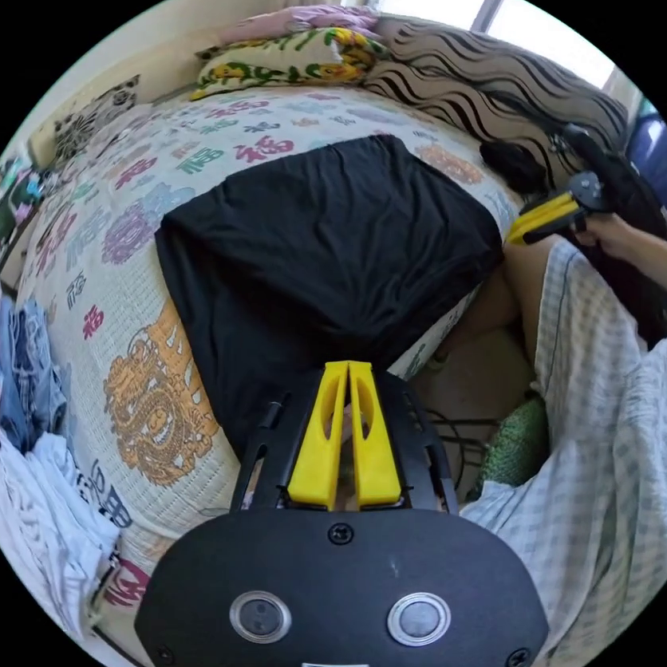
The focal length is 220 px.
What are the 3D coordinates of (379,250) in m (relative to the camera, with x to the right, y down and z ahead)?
(0.059, -0.109, 0.279)

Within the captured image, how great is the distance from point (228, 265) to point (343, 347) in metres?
0.170

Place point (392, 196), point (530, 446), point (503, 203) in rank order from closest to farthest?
point (530, 446) < point (392, 196) < point (503, 203)

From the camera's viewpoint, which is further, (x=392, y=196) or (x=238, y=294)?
(x=392, y=196)

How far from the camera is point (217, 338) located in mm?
222

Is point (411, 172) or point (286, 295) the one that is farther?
point (411, 172)

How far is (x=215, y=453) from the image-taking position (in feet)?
0.602

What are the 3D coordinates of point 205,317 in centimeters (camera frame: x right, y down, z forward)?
(-14.6, -2.1, 23.4)

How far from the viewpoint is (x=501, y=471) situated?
0.676 ft

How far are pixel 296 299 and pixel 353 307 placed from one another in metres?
0.062

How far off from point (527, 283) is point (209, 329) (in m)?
0.567

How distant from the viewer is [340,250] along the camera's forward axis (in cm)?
26.8

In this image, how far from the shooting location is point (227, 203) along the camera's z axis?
0.270 meters

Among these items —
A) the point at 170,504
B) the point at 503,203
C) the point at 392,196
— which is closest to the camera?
the point at 170,504

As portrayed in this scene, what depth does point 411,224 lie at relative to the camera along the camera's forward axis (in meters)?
0.305

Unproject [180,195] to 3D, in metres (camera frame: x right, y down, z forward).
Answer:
(-0.284, -0.262, 0.318)

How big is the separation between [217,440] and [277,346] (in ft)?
0.370

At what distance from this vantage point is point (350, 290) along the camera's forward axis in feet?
0.828

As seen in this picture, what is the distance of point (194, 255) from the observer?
258 millimetres

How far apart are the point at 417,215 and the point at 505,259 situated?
0.299 metres

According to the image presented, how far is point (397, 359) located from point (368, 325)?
63 millimetres

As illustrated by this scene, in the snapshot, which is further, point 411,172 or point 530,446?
point 411,172

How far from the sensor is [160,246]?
0.875 ft
